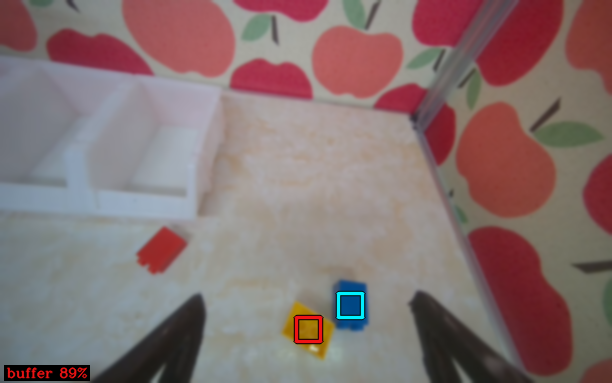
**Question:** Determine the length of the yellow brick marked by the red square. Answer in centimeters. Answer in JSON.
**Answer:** {"answer_cm": 4.9}

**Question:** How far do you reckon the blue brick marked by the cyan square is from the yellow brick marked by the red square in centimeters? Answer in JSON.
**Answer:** {"answer_cm": 5.1}

